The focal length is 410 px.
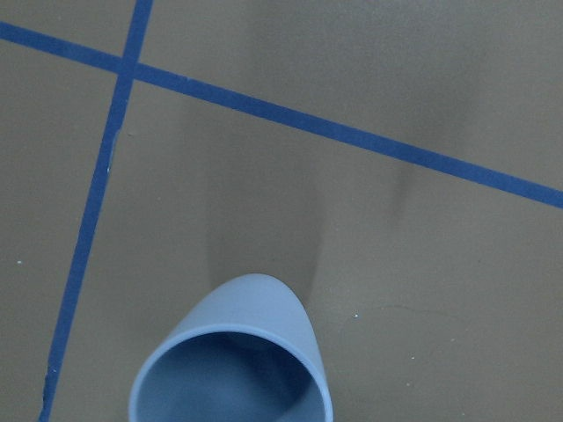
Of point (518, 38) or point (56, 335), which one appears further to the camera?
point (56, 335)

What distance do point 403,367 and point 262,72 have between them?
206mm

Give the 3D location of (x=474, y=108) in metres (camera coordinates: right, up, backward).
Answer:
(0.114, 0.060, -0.239)

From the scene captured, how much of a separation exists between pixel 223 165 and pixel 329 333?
12.7cm

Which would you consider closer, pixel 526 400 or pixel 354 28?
pixel 354 28

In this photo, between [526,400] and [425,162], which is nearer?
[425,162]

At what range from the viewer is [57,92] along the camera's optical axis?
244 millimetres

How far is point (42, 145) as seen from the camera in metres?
0.249

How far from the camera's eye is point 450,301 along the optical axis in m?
0.257

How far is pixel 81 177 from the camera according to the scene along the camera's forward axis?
251 millimetres

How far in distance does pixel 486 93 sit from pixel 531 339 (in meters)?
0.158

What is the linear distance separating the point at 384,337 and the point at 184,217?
0.149 metres

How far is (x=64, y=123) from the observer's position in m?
0.247

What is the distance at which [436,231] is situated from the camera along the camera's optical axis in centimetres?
25.0

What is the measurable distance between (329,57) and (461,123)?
0.087 meters

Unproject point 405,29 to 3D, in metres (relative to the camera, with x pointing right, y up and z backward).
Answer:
(0.071, 0.104, -0.234)

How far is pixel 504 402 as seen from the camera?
0.266 meters

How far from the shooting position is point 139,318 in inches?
10.39

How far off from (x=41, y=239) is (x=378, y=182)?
215mm

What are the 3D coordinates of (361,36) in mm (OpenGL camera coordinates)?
(46, 100, -235)

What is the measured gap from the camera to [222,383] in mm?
215
